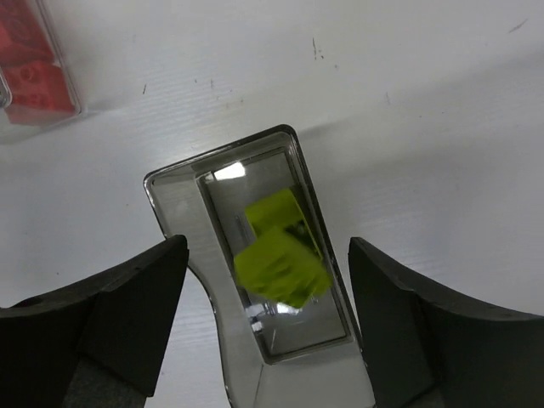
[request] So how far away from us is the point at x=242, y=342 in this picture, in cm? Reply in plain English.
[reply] The distance from the camera to the point at x=242, y=342 is 22.2 cm.
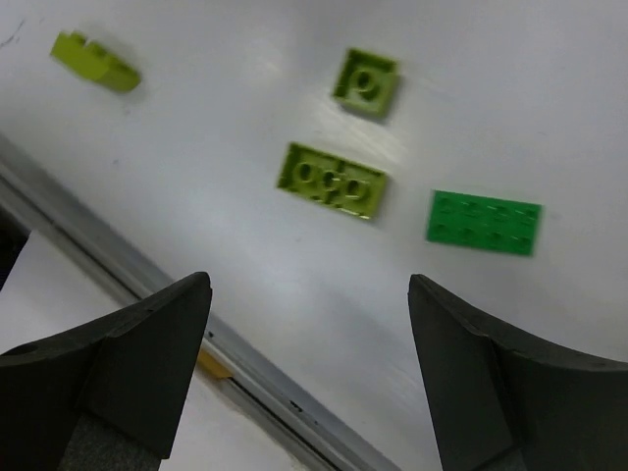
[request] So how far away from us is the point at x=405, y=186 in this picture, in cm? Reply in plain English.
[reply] The distance from the camera to the point at x=405, y=186 is 24.8 cm.
